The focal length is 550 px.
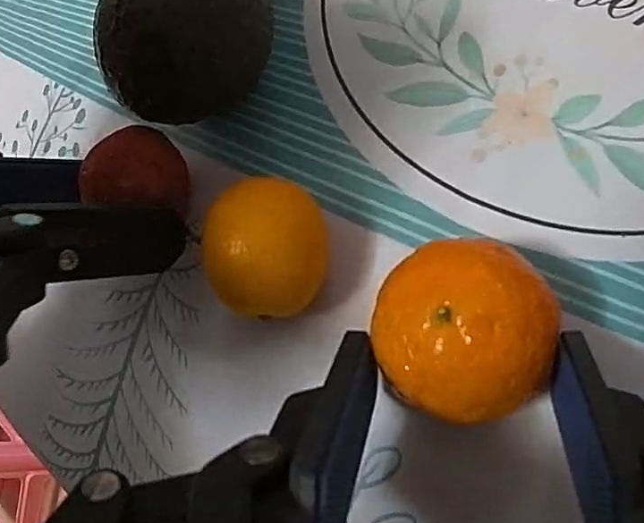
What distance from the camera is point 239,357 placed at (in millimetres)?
155

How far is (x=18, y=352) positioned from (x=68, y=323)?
1.42 inches

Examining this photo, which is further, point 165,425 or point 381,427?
point 165,425

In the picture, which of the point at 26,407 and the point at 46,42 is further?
the point at 46,42

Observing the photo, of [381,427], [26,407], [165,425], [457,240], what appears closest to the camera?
[457,240]

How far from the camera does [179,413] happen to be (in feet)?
0.525

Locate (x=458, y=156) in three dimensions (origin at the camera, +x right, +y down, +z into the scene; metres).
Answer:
(0.036, -0.028, 0.141)

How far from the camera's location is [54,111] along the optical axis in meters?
0.218

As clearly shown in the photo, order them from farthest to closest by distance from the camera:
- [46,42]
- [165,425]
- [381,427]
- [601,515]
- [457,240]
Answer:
[46,42] → [165,425] → [381,427] → [457,240] → [601,515]

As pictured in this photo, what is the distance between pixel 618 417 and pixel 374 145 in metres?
0.100

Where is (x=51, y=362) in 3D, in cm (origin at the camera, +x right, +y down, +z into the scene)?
(-10.4, 3.9, 18.7)

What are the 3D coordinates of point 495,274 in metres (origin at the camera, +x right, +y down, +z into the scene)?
(0.033, 0.003, 0.102)

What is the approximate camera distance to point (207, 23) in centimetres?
13.0

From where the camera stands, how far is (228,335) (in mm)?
158

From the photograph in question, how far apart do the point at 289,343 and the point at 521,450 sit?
67 mm

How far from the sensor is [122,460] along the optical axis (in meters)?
0.166

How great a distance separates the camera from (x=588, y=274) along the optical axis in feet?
0.400

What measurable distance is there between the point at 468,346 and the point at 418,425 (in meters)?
0.042

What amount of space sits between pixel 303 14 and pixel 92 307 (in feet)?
0.409

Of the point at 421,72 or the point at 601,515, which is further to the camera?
the point at 421,72

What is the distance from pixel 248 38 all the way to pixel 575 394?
4.69 inches

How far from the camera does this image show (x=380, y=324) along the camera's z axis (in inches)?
4.47

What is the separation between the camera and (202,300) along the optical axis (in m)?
0.164
